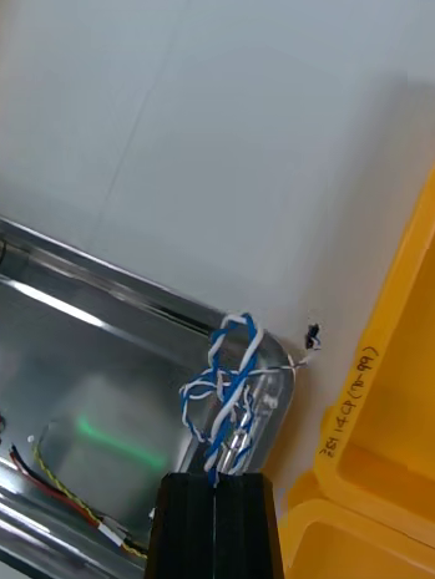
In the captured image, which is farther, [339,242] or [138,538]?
[138,538]

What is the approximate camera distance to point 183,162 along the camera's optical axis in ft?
1.304

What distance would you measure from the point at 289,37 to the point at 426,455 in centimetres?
34.1

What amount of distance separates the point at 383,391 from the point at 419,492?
7.1cm

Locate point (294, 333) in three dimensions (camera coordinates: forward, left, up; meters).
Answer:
(0.392, -0.061, -0.034)

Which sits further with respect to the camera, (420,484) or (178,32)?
(178,32)

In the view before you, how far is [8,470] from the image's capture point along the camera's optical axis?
0.439m

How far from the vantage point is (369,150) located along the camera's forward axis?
37.3 cm

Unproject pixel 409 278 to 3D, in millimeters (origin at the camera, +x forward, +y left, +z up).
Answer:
(312, -122, 7)

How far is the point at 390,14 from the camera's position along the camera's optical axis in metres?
0.364

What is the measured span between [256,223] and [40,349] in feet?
0.699

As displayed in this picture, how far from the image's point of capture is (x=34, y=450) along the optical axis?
43.3 centimetres

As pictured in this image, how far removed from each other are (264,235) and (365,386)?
0.139 meters

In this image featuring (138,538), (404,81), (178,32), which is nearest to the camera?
(404,81)

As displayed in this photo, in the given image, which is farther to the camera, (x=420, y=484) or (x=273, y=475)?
(x=273, y=475)

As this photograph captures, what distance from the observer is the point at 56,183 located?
41.6 centimetres

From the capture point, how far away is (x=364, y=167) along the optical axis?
1.229 ft

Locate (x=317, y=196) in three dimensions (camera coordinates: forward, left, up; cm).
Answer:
(38.2, -7.8, 7.4)

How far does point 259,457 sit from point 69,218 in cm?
24.6

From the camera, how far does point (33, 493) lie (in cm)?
43.7

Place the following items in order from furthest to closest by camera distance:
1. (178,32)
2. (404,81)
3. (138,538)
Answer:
(138,538) → (178,32) → (404,81)

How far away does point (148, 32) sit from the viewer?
0.396 metres
